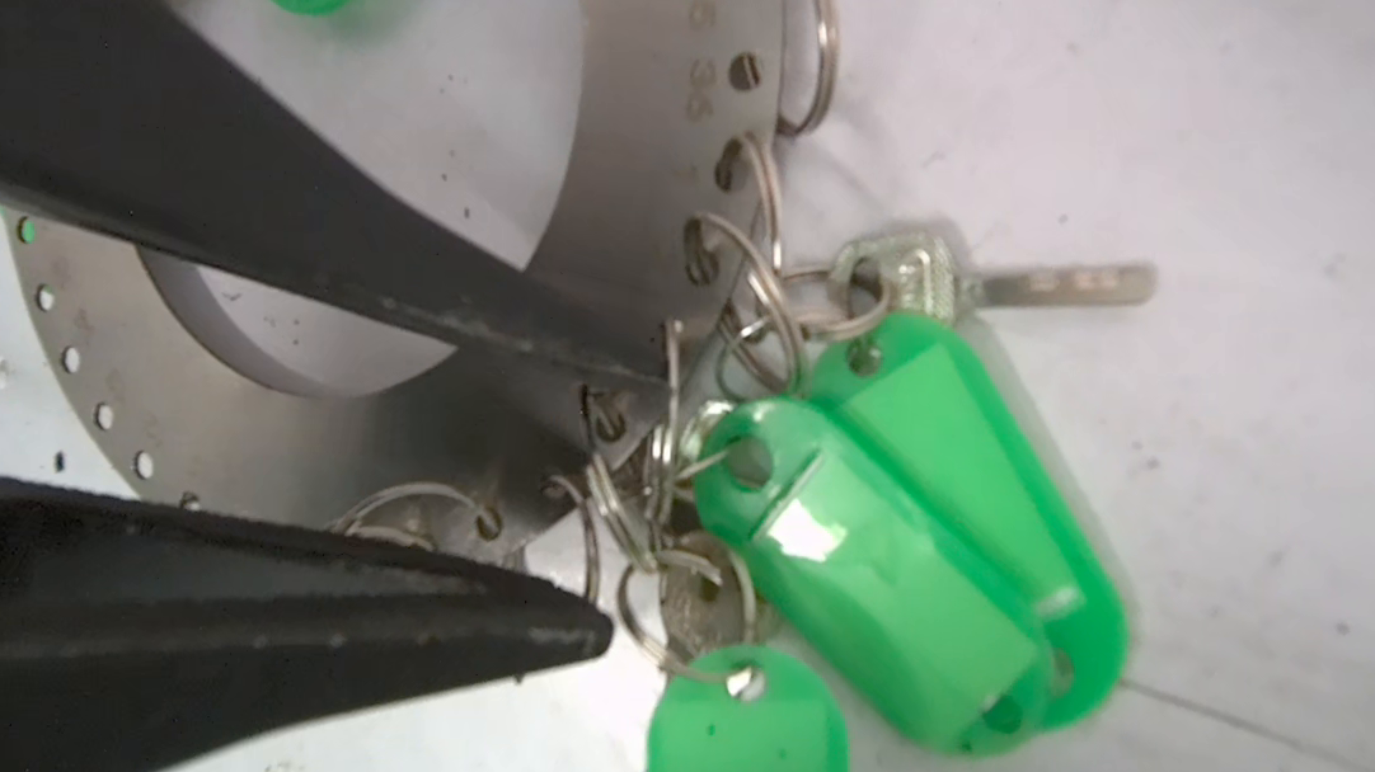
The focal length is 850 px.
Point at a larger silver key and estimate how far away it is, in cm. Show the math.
Pixel: (911, 262)
Edges: (832, 260), (1142, 303)
Size in the image = sqrt((1142 - 832)^2 + (303 - 260)^2) = 313 px
Actual size: about 3.6 cm
Distance = focal length * actual size / size in the image = 850 * 3.6 / 313 = 9.8 cm
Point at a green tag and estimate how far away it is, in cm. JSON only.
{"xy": [750, 738], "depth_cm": 9.0}
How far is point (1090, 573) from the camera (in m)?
0.094
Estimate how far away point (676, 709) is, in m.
0.091
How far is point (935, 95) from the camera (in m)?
0.102
